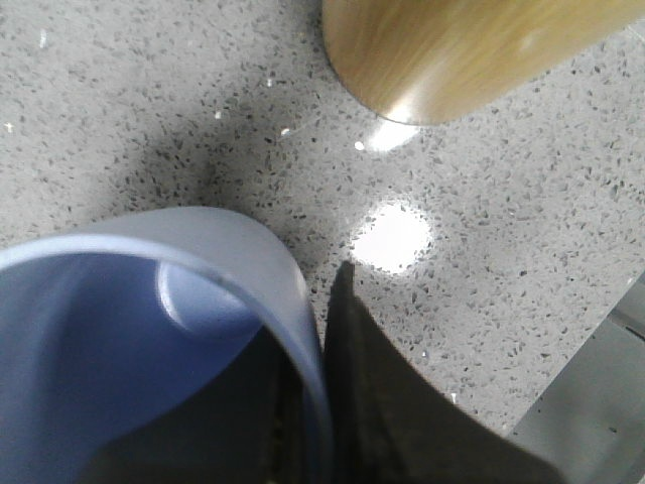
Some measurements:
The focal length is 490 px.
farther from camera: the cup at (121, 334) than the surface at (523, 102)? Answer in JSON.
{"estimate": false}
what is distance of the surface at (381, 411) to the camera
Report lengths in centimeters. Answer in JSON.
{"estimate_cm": 6.9}
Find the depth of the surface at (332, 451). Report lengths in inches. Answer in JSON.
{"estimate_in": 3.4}
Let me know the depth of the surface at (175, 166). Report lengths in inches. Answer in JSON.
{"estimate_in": 7.7}
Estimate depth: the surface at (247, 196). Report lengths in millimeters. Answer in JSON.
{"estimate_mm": 198}
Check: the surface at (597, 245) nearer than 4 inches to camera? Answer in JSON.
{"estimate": false}
